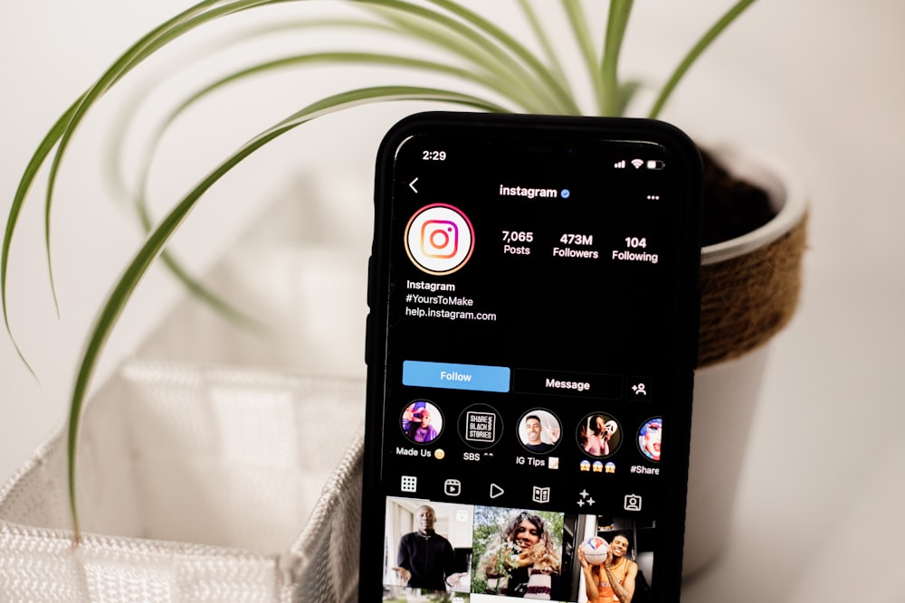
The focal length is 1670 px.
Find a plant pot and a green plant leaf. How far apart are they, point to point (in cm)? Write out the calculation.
Plant pot: pixel (738, 345), depth ≈ 45.8 cm
Green plant leaf: pixel (182, 212), depth ≈ 41.0 cm
Difference across the image ≈ 14.8 cm
Depth difference = 45.8 - 41.0 = 4.8 cm
Distance = √(difference across the image² + depth difference²) = √(14.8² + 4.8²) = 15.6 cm
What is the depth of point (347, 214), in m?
0.592
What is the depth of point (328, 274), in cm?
55.8
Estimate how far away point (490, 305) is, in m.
0.426
